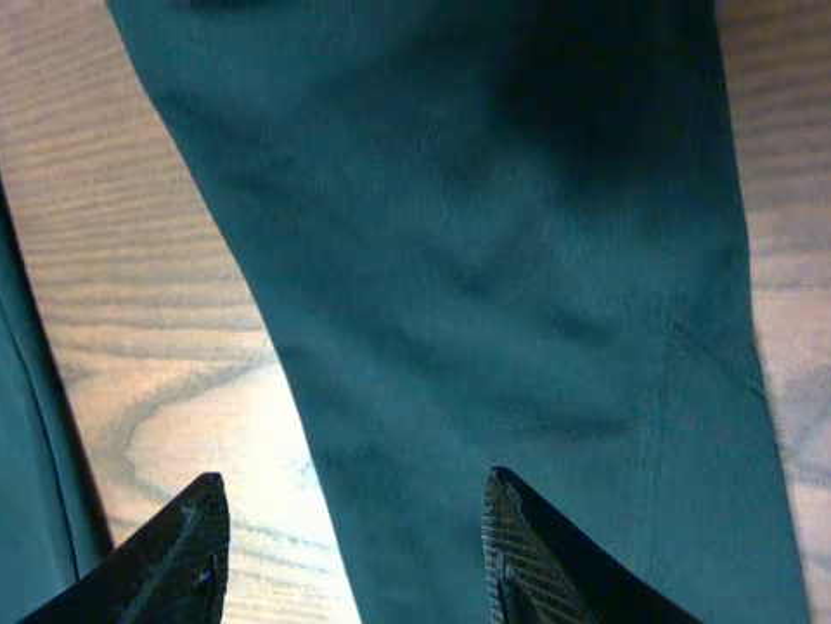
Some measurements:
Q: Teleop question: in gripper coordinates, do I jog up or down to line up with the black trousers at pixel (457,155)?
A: Up
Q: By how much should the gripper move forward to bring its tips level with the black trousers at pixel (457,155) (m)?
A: 0.084 metres
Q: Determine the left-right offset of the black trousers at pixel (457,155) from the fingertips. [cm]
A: Right: 2.8 centimetres
